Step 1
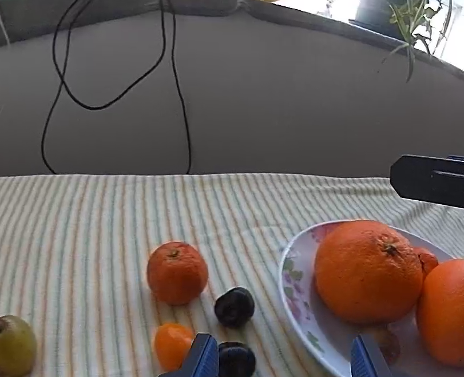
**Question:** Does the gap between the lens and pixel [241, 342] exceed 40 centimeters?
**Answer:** No

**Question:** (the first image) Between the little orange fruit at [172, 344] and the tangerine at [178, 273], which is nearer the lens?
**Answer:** The little orange fruit

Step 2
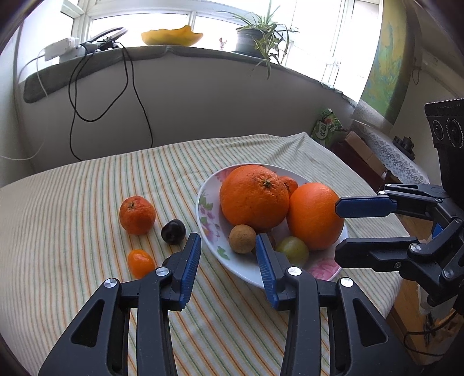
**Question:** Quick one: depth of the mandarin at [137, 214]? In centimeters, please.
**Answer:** Around 15.2 centimeters

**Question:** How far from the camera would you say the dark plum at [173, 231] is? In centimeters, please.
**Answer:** Around 16.0 centimeters

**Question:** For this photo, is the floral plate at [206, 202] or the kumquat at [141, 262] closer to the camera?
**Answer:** The kumquat

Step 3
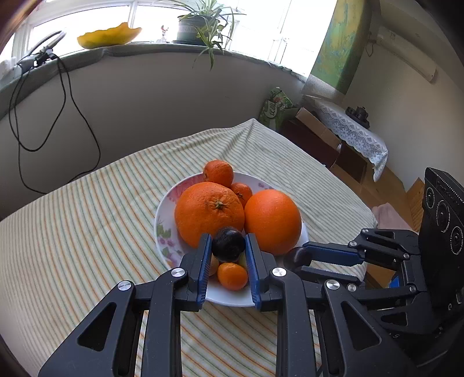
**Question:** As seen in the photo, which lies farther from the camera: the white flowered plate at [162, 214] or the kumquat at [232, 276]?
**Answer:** The white flowered plate

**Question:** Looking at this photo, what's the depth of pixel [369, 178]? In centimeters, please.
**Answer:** Around 112.1 centimeters

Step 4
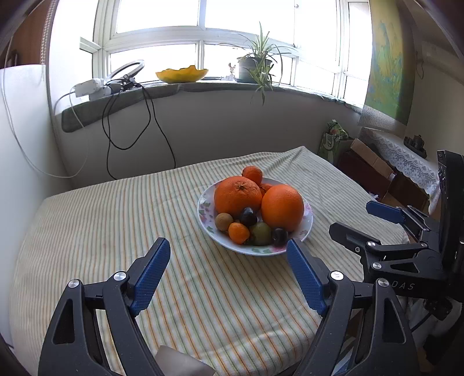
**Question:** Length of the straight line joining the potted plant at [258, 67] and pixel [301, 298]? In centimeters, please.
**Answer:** Around 61.1 centimeters

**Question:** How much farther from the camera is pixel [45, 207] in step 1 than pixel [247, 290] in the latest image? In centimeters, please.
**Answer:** 9.1 centimeters

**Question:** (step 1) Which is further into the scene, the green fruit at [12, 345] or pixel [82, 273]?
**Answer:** Pixel [82, 273]

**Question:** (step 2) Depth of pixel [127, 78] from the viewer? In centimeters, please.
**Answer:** Around 31.2 centimeters

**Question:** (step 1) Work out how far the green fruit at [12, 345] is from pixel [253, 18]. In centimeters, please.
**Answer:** Around 49.8 centimeters

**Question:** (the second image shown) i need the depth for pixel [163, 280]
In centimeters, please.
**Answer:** Around 7.2 centimeters

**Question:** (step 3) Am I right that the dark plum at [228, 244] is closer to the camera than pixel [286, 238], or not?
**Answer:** Yes

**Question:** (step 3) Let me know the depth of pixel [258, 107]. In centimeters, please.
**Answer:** Around 79.8 centimeters

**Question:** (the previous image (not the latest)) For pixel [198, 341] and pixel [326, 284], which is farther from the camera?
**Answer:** Pixel [198, 341]

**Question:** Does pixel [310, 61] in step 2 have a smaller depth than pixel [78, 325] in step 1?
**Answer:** No

